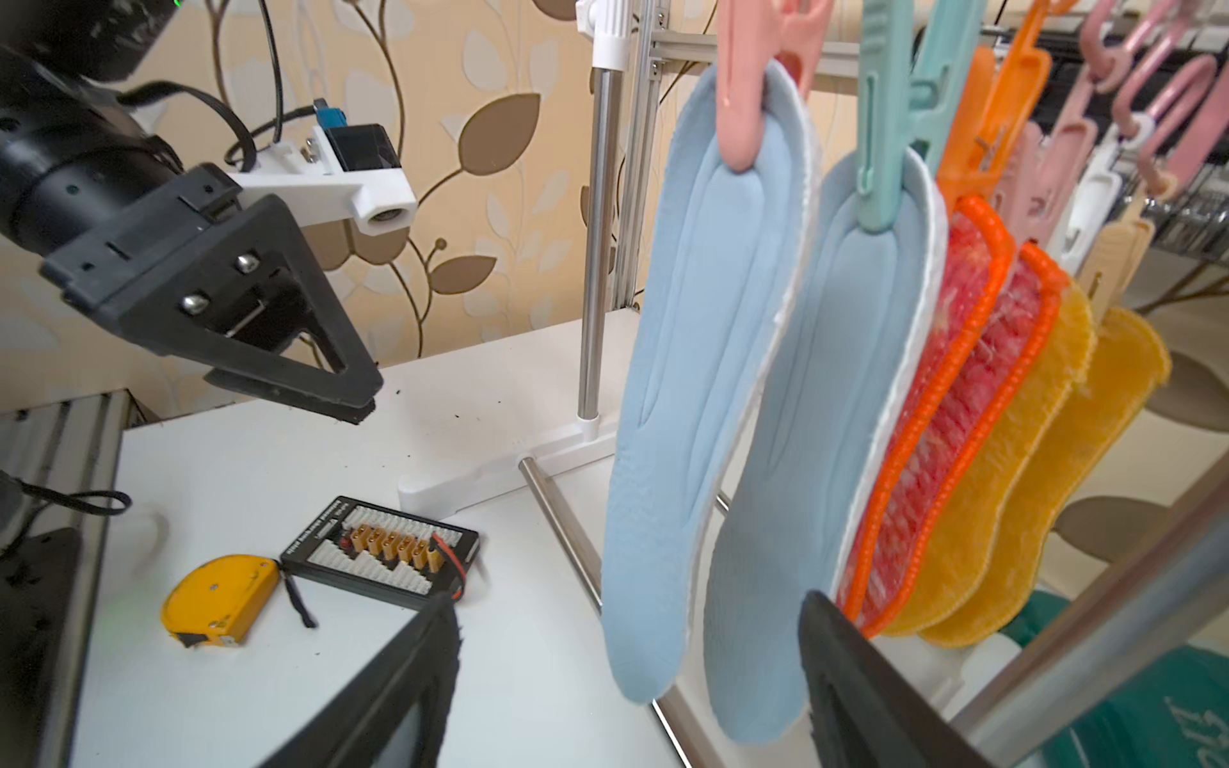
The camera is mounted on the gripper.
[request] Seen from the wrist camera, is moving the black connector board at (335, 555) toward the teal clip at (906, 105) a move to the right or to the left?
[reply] Right.
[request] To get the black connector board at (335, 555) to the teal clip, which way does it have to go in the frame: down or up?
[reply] Up.
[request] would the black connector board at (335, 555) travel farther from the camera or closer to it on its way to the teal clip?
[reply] Closer.
